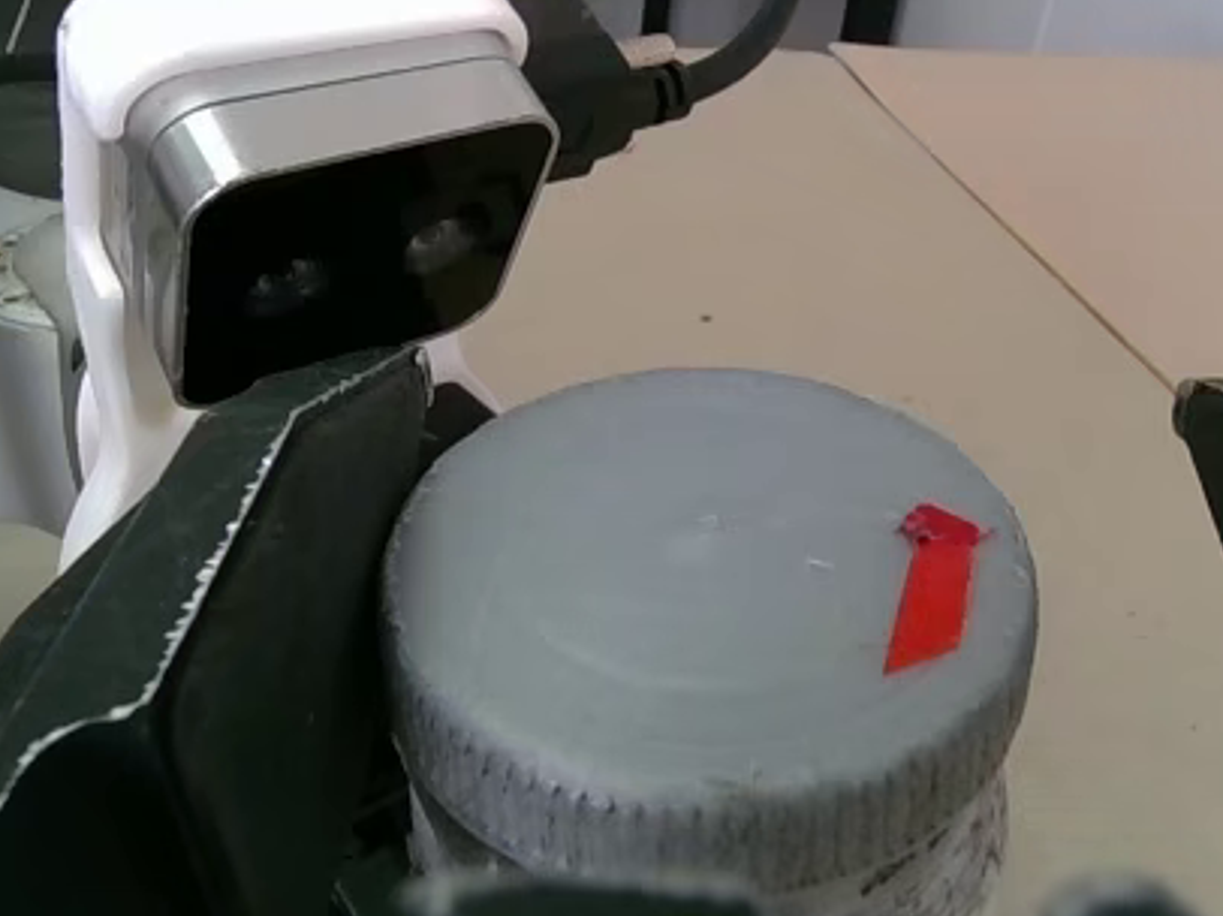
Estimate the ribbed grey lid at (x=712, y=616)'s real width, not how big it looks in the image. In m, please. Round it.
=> approx. 0.04 metres
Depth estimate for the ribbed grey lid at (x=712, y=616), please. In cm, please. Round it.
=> approx. 7 centimetres
